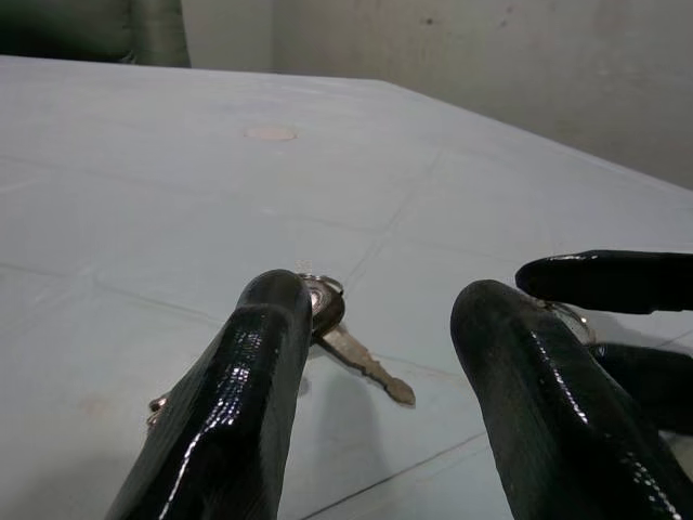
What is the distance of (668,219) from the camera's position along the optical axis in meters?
0.38

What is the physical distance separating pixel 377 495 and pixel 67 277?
0.16 meters

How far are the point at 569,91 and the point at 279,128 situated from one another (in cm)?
58.7

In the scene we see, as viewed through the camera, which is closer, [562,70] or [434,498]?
[434,498]

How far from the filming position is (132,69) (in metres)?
0.66

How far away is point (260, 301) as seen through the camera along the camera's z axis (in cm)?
8.1

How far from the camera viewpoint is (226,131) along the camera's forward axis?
1.459 ft

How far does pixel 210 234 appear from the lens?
25.2 cm

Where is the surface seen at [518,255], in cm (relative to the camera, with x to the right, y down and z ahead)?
(10.7, 0.0, 28.1)

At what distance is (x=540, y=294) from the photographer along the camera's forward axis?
8.73 inches

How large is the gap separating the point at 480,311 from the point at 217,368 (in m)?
0.05

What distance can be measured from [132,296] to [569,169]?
46.1cm

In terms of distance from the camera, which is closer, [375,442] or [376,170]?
[375,442]

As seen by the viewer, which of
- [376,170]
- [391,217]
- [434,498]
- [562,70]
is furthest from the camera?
[562,70]

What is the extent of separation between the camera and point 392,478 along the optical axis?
135 millimetres

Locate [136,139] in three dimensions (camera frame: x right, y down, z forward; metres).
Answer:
(-0.186, -0.102, 0.385)

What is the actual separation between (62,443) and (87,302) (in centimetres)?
7.2

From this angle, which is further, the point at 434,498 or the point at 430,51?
the point at 430,51

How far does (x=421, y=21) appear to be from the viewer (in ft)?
3.11

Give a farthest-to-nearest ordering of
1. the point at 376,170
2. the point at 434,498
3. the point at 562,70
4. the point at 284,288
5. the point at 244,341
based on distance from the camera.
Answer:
the point at 562,70
the point at 376,170
the point at 434,498
the point at 284,288
the point at 244,341

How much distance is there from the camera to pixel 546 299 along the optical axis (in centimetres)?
22.2

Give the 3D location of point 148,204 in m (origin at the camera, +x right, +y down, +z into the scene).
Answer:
(-0.125, -0.032, 0.275)

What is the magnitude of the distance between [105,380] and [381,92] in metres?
0.74
